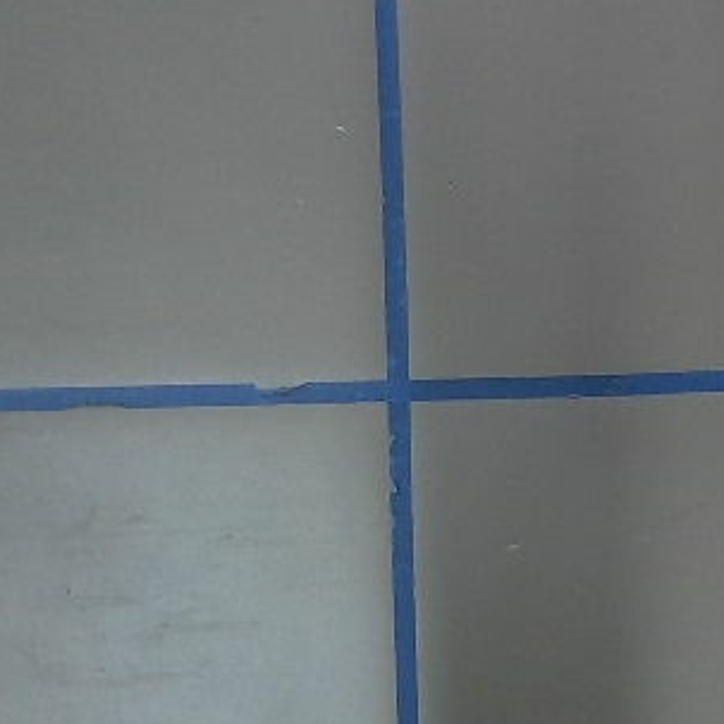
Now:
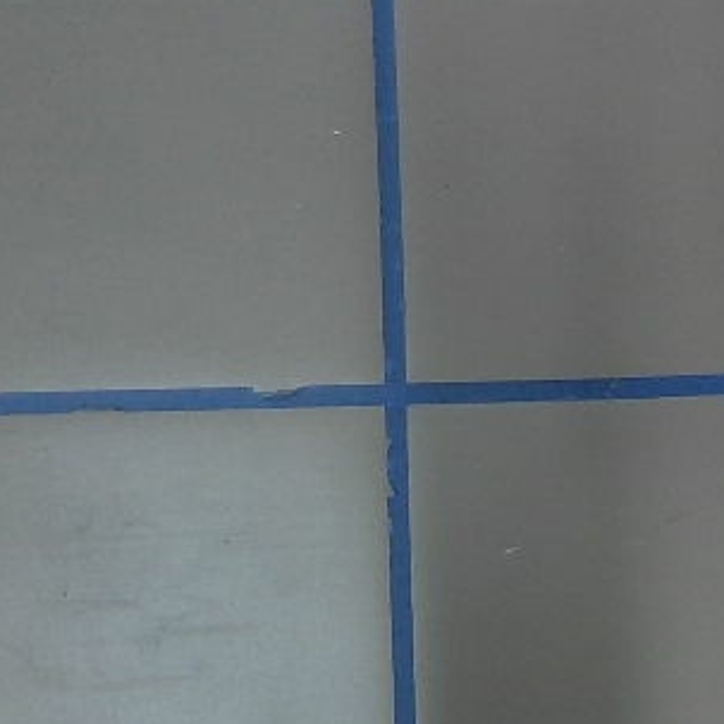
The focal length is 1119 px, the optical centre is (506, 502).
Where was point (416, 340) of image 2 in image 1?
[419, 336]
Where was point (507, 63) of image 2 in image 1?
[510, 58]
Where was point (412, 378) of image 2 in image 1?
[414, 375]
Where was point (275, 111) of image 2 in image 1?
[278, 106]
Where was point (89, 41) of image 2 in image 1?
[91, 37]
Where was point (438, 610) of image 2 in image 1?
[441, 607]
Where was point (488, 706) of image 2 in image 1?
[491, 703]
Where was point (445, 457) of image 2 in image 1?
[448, 454]
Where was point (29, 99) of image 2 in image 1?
[32, 94]
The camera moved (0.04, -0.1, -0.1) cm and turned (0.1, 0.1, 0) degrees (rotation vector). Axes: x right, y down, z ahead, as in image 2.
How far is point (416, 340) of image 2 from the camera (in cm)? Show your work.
Same point in image 1: (419, 336)
Lens distortion: small
Without the rotation = (419, 336) rotated by (-0.1, -0.1, 0) degrees = (417, 338)
Parallax in y = 338 − 340 = -2 px, too small to triangulate
Depth ≈ 50.7 cm
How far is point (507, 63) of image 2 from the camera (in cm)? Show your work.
Same point in image 1: (510, 58)
Lens distortion: small
Without the rotation = (510, 58) rotated by (-0.1, -0.1, 0) degrees = (508, 60)
Parallax in y = 60 − 63 = -3 px, too small to triangulate
Depth ≈ 49.6 cm
